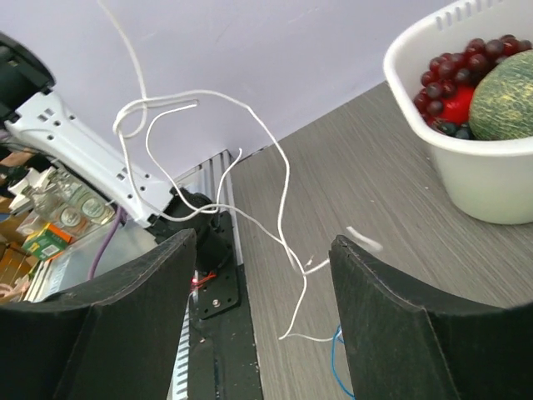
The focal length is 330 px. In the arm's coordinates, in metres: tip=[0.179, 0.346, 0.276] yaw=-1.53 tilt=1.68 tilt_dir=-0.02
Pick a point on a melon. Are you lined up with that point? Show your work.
Melon: at (502, 100)
Where the gripper would land if lowered straight down: (387, 398)
Offset right in the picture ≈ 0.201 m
Offset up in the picture ≈ 0.215 m
Picture right, in the arm's axes = (cos(yaw), sin(yaw)) = (cos(-1.53), sin(-1.53)) = (0.041, -0.999)
Picture up, in the arm's axes = (-sin(yaw), cos(yaw)) = (0.999, 0.041)
Move = offset right × picture right + offset up × picture up = 0.201 × (0.041, -0.999) + 0.215 × (0.999, 0.041) = (0.223, -0.192) m
New position = tip + move = (0.179, 0.346) + (0.223, -0.192) = (0.402, 0.154) m
Distance to move = √(0.223² + (-0.192)²) = 0.294 m
Lined up (within 0.02 m)? 0.294 ≥ 0.02, so no
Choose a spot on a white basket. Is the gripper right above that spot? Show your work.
White basket: at (485, 175)
Where the gripper would land if lowered straight down: (387, 398)
Offset right in the picture ≈ 0.148 m
Offset up in the picture ≈ 0.132 m
Picture right, in the arm's axes = (cos(yaw), sin(yaw)) = (cos(-1.53), sin(-1.53)) = (0.041, -0.999)
Picture up, in the arm's axes = (-sin(yaw), cos(yaw)) = (0.999, 0.041)
Move = offset right × picture right + offset up × picture up = 0.148 × (0.041, -0.999) + 0.132 × (0.999, 0.041) = (0.138, -0.142) m
New position = tip + move = (0.179, 0.346) + (0.138, -0.142) = (0.317, 0.204) m
Distance to move = √(0.138² + (-0.142)²) = 0.198 m
Lined up (within 0.02 m)? 0.198 ≥ 0.02, so no
